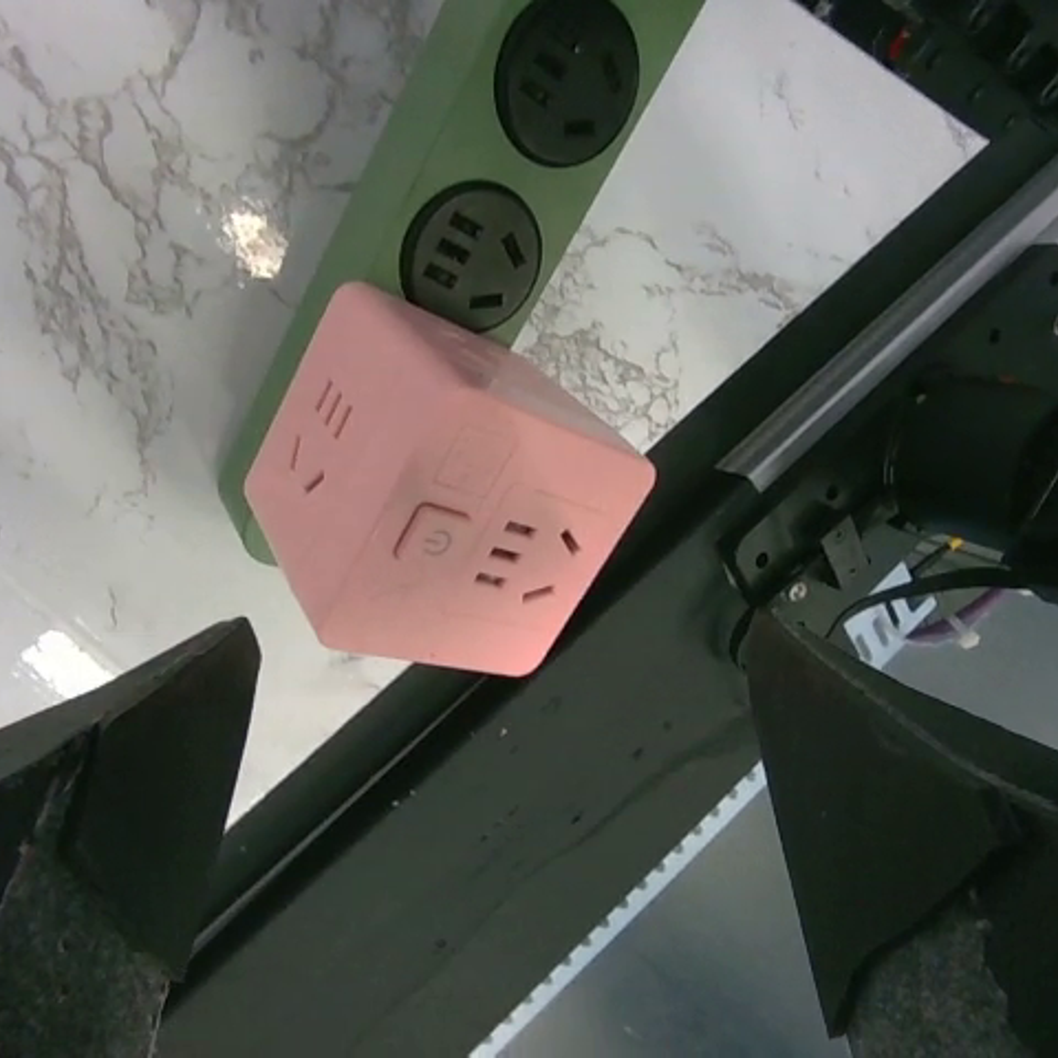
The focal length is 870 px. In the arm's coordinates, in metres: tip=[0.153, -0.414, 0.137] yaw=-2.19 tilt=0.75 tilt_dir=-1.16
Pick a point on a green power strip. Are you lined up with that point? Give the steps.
Green power strip: at (446, 142)
Going straight down, the gripper lands at: (442, 597)
Error right in the image ≈ 0.019 m
Error up in the image ≈ 0.091 m
Image right, in the arm's axes = (cos(yaw), sin(yaw)) = (cos(-2.19), sin(-2.19)) = (-0.580, -0.814)
Image up, in the arm's axes = (-sin(yaw), cos(yaw)) = (0.814, -0.580)
Move = error right × image right + error up × image up = 0.019 × (-0.580, -0.814) + 0.091 × (0.814, -0.580) = (0.063, -0.068) m
New position = tip + move = (0.153, -0.414) + (0.063, -0.068) = (0.216, -0.482) m
Length of the move = √(0.063² + (-0.068)²) = 0.093 m
Lined up (within 0.02 m)? 0.093 ≥ 0.02, so no
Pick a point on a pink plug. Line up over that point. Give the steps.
Pink plug: at (441, 501)
Going straight down, the gripper lands at: (442, 597)
Error right in the image ≈ -0.002 m
Error up in the image ≈ 0.020 m
Image right, in the arm's axes = (cos(yaw), sin(yaw)) = (cos(-2.19), sin(-2.19)) = (-0.580, -0.814)
Image up, in the arm's axes = (-sin(yaw), cos(yaw)) = (0.814, -0.580)
Move = error right × image right + error up × image up = -0.002 × (-0.580, -0.814) + 0.020 × (0.814, -0.580) = (0.017, -0.010) m
New position = tip + move = (0.153, -0.414) + (0.017, -0.010) = (0.170, -0.424) m
Length of the move = √(0.017² + (-0.010)²) = 0.01972 m
Lined up to begin with (within 0.02 m)? 0.01972 < 0.02, so yes
